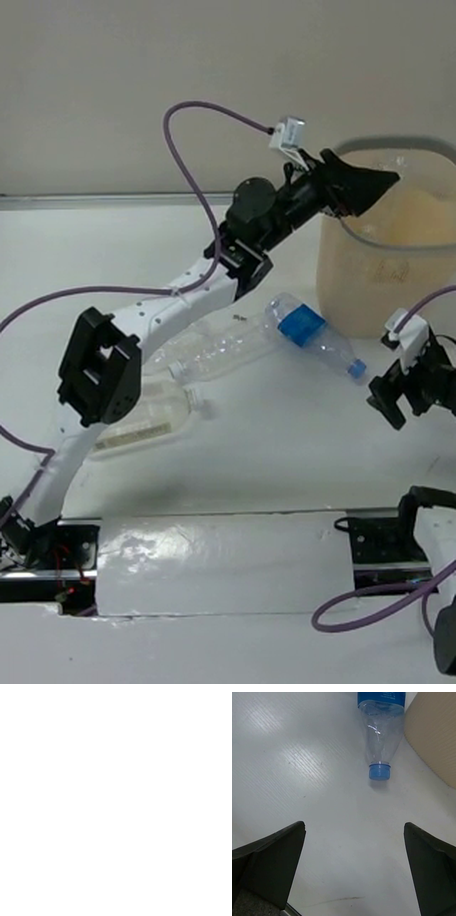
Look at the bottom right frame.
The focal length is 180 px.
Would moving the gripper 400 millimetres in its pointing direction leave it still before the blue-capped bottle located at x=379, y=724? No
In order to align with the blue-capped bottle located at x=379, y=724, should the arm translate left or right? right
